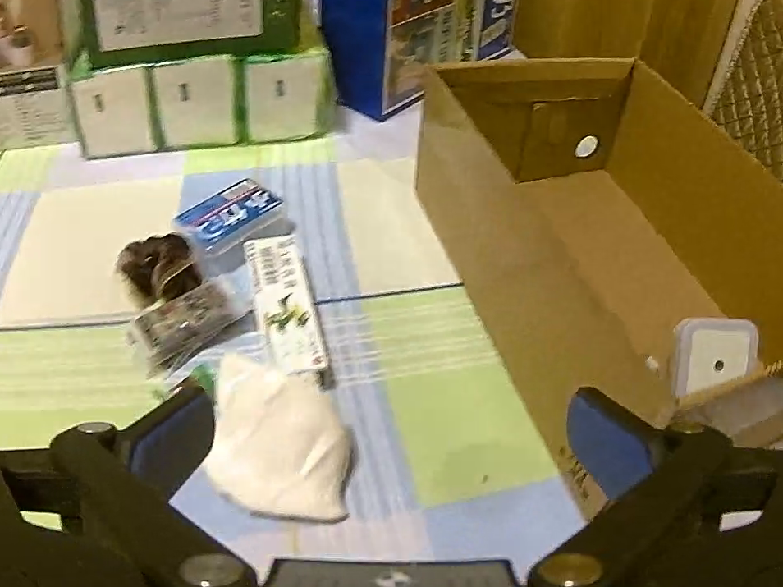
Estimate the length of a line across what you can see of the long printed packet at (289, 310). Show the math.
Actual span ≈ 4.2 cm
Opposite edges: (256, 320), (314, 304)
Apparent span = √((314 - 256)² + (320 - 304)²) = 60 px
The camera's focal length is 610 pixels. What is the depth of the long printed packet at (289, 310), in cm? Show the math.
Distance = focal length · actual span / apparent span = 610 · 4.2 / 60 = 42.7 cm
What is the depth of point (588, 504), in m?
0.33
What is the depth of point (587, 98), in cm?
54.0
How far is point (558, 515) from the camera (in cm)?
33.8
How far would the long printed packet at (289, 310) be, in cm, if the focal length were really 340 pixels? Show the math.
Distance = focal length · actual span / apparent span = 340 · 4.2 / 60 = 23.8 cm
